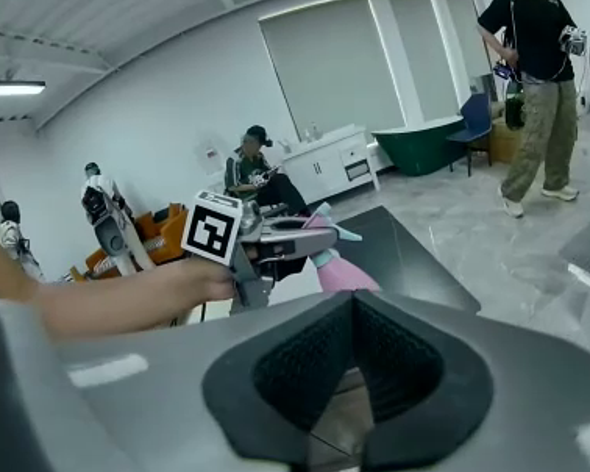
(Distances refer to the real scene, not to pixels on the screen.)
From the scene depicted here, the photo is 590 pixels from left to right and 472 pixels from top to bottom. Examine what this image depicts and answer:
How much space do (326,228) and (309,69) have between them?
3.365 metres

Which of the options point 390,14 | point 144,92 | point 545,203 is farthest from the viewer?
point 144,92

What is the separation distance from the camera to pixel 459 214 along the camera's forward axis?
69.49 inches

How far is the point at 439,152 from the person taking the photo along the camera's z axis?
254.7cm

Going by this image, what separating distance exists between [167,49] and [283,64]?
1.745m

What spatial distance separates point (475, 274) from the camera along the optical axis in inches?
48.99

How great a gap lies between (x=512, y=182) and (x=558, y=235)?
51.9 cm

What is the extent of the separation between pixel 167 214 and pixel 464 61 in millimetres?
5300

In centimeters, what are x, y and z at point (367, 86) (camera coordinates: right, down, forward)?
(99.7, -215.8, 286.7)

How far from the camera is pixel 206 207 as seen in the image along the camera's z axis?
0.979ft

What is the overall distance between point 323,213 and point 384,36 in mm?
3674

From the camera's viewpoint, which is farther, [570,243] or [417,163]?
[417,163]

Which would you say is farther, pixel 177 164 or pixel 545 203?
pixel 177 164

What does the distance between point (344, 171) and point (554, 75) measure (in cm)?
240.3

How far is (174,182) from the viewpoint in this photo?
355.8 cm

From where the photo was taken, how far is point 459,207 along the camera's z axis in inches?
72.55

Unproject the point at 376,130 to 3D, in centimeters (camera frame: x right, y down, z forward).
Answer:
(121.6, -158.2, 318.4)

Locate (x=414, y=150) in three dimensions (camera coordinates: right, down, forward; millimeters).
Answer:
(1472, -1023, 2543)

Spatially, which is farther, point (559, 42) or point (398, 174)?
point (398, 174)

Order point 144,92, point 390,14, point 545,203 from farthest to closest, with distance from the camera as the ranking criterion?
point 144,92
point 390,14
point 545,203

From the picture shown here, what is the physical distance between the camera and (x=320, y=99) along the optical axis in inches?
118.08

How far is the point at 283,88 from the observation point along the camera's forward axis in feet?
9.655

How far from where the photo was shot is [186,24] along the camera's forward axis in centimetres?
231.7
